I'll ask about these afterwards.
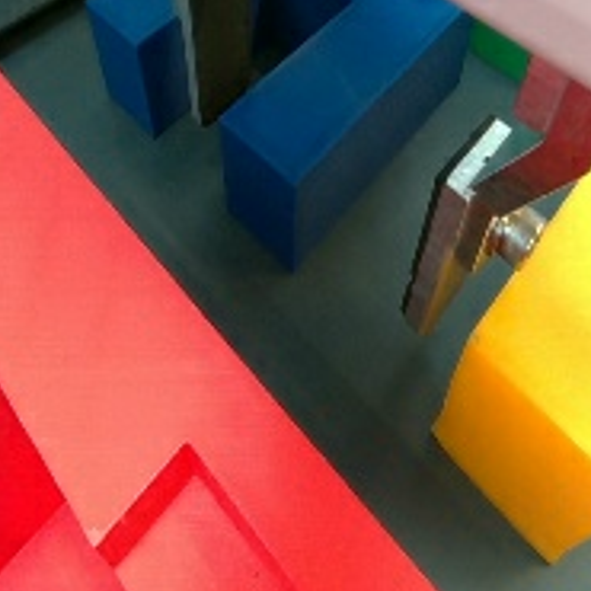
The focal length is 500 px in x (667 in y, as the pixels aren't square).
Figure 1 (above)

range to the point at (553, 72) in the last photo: 9.4 cm.
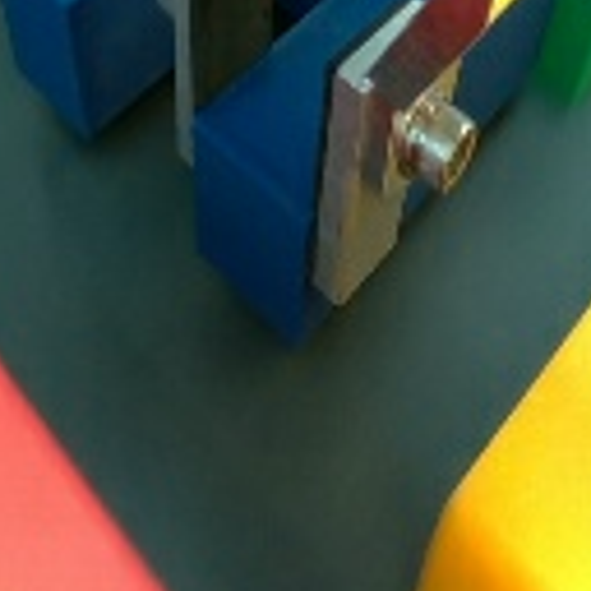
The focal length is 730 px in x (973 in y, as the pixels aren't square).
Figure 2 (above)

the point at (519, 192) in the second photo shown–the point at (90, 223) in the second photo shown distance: 11.2 cm.
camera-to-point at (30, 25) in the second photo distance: 18.8 cm.
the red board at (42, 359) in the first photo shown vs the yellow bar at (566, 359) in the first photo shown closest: The red board.
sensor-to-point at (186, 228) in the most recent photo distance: 18.2 cm.
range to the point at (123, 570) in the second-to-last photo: 7.7 cm.
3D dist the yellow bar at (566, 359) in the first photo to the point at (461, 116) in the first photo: 10.9 cm.
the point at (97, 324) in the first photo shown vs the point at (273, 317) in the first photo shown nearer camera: The point at (97, 324) in the first photo shown.
